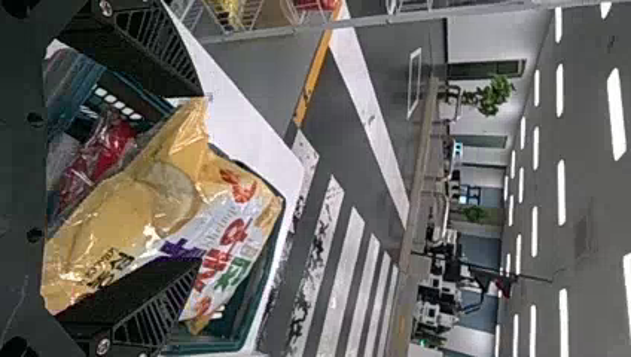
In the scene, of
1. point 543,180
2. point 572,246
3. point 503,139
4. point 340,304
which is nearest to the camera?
point 340,304

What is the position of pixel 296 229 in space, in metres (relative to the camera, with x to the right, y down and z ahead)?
(-0.140, 0.395, 2.412)

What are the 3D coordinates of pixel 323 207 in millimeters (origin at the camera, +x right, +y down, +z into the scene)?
(70, 267, 2823)

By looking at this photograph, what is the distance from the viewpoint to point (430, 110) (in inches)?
297.70

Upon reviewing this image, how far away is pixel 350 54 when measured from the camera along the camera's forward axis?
10.062 ft

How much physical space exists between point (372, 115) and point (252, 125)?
133.98 inches

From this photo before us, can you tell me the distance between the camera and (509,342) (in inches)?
375.57

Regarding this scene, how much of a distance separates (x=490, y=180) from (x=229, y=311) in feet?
47.330

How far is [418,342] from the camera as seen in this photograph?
26.027 feet

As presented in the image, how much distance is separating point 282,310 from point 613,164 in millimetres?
4510

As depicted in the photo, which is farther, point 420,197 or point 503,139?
point 503,139

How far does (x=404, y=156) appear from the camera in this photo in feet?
18.877

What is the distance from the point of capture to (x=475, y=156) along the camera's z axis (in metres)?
12.731

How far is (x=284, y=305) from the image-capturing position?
234.3 cm

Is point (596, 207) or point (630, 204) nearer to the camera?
point (630, 204)

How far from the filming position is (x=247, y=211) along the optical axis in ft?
0.999

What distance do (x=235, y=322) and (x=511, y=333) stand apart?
1155.4 cm

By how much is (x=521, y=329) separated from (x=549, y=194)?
3.719 meters

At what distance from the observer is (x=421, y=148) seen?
7.139 meters

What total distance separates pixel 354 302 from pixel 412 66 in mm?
4289

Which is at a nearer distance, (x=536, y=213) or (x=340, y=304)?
(x=340, y=304)

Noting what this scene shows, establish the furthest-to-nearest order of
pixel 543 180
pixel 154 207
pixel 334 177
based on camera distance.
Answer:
1. pixel 543 180
2. pixel 334 177
3. pixel 154 207

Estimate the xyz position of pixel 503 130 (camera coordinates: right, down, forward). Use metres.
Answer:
(7.107, -1.774, 12.117)
